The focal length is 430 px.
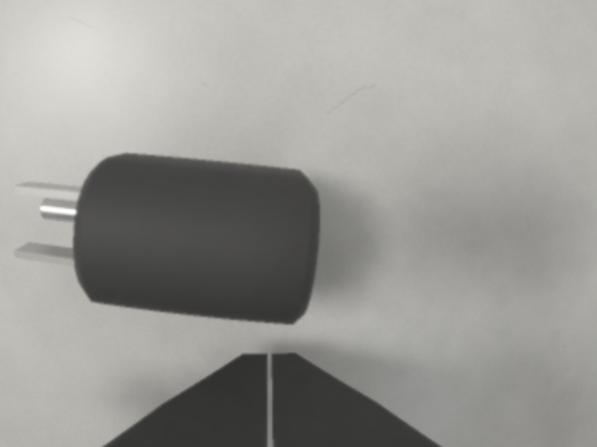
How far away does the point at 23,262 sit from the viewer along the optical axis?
0.320 ft

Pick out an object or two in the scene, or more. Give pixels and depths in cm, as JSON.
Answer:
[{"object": "plug", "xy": [187, 237], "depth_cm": 6.4}]

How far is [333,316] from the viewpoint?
10.9 centimetres

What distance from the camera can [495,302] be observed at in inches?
4.49

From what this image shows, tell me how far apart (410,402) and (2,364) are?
12.4 cm

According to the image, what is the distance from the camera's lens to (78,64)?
0.089 m

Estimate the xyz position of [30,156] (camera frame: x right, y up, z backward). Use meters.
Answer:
(-0.067, 0.016, -0.092)

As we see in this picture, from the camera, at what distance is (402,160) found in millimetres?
102

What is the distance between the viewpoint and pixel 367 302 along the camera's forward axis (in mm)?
109

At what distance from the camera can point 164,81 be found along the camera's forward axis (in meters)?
0.092

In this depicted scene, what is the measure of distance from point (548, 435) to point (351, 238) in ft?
0.379

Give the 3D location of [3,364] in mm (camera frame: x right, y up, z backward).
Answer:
(-88, -43, -103)

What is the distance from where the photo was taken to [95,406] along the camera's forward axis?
0.357ft

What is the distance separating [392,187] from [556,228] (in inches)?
2.14
